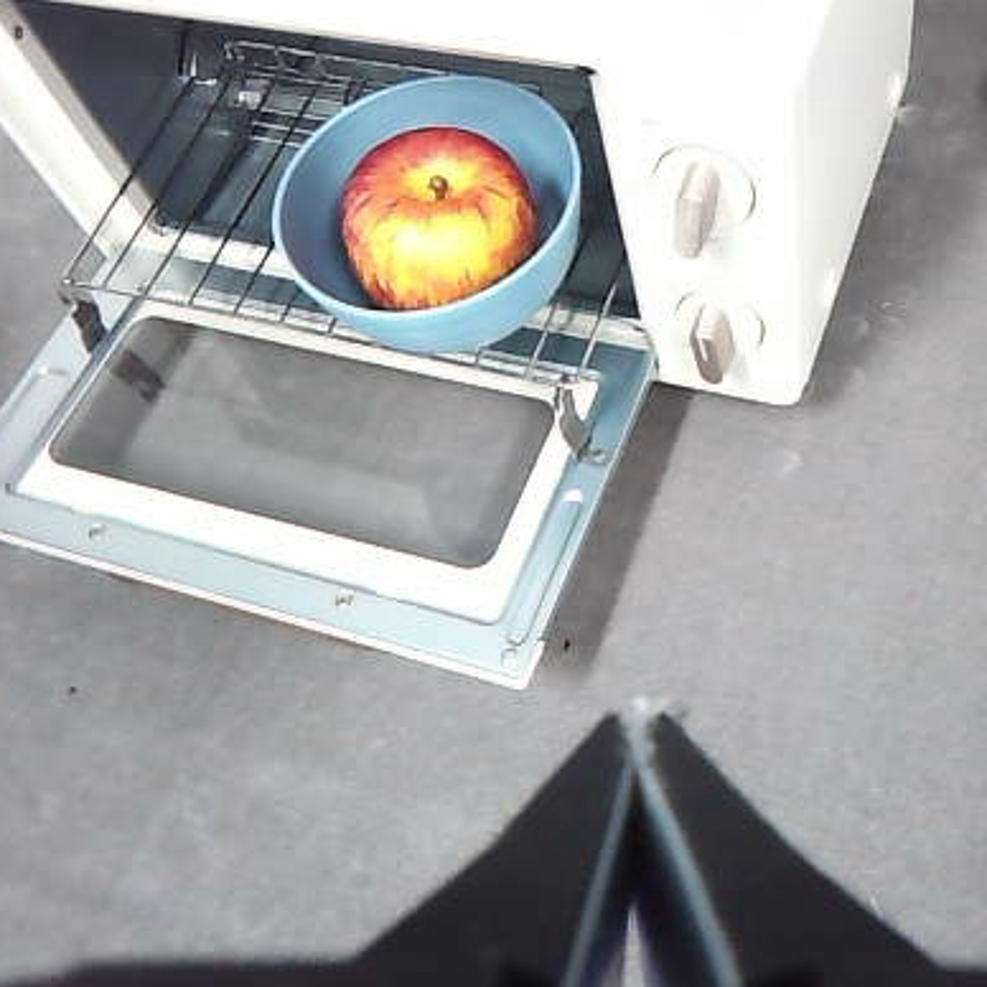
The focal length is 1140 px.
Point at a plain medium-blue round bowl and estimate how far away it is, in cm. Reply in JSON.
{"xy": [499, 110], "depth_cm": 44.8}
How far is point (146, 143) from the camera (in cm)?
53.8
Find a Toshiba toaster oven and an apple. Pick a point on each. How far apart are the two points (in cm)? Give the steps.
Toshiba toaster oven: at (204, 436), depth ~ 56.7 cm
Apple: at (436, 199), depth ~ 41.7 cm
Offset in the image plane ~ 15.9 cm
Depth offset = 56.7 - 41.7 = 15.0 cm
Straight-line distance = sqrt(offset in the image plane**2 + depth offset**2) = sqrt(15.9**2 + 15.0**2) = 21.9 cm
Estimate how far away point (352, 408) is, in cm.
56.5
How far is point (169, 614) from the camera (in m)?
0.52
